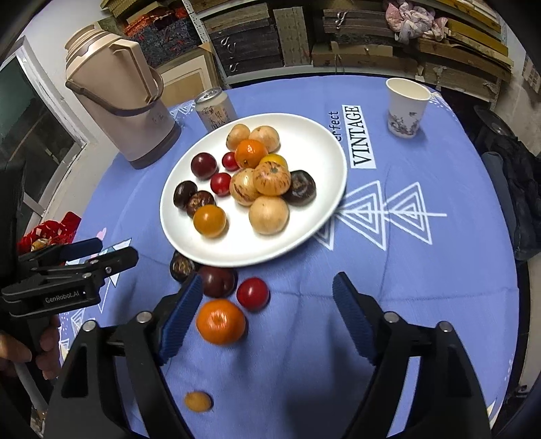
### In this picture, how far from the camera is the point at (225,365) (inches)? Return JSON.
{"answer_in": 7.1}

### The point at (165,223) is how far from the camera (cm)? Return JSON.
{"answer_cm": 25.3}

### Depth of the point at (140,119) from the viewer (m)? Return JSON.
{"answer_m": 0.332}

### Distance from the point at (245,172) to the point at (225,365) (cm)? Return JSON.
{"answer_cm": 22.0}

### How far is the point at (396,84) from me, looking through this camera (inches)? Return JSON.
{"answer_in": 8.9}

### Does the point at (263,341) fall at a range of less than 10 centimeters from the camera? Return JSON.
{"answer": false}

